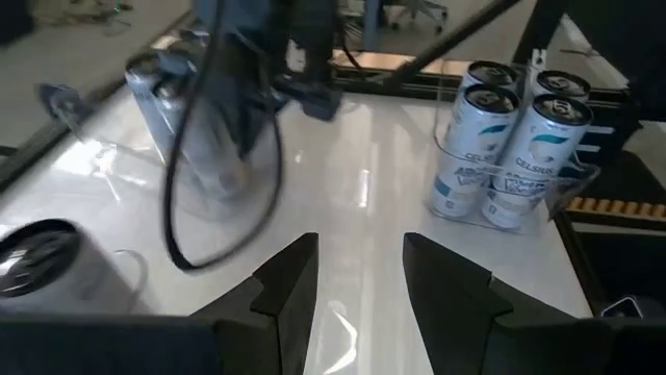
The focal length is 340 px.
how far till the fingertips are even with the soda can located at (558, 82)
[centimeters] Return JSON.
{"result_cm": 28.4}
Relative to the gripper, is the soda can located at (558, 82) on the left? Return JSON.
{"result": false}
